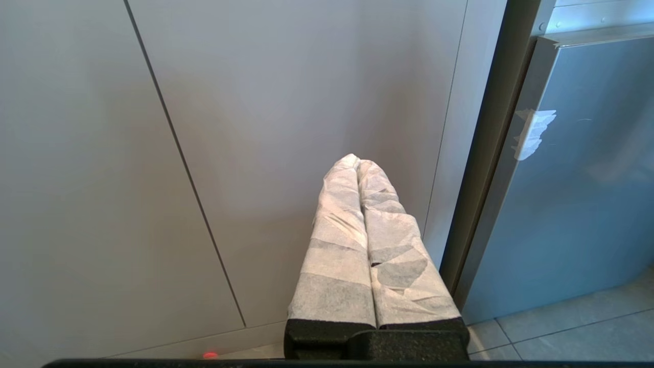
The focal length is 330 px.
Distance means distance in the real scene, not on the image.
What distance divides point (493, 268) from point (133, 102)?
0.82 meters

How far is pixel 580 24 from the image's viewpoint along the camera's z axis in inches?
20.94

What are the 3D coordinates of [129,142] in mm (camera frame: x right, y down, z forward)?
(-293, -64, 486)

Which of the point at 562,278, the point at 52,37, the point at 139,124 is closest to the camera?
the point at 52,37

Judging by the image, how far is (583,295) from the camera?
1056mm

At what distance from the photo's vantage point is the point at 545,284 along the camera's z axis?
93.2 centimetres

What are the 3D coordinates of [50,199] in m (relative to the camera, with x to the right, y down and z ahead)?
(-0.433, 0.022, 0.511)

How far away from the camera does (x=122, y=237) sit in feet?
1.94

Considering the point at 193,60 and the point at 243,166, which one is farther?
the point at 243,166

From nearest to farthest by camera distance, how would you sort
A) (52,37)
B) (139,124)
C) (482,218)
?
1. (52,37)
2. (139,124)
3. (482,218)

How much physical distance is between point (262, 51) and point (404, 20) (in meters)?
0.21

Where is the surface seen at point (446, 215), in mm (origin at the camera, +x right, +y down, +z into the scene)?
(284, 71, 790)

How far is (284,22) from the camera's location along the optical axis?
43.7 cm

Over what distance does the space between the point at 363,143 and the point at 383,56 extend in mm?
152

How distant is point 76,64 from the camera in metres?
0.41

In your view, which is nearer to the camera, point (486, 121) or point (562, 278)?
point (486, 121)

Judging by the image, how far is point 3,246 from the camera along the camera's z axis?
0.54 m

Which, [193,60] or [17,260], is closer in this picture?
[193,60]

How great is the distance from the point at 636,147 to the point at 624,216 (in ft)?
0.81

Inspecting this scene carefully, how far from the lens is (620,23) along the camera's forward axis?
545 millimetres

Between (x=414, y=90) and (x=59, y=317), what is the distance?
0.83 meters

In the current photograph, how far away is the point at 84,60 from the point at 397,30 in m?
0.42

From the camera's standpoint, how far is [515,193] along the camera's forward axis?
648 mm
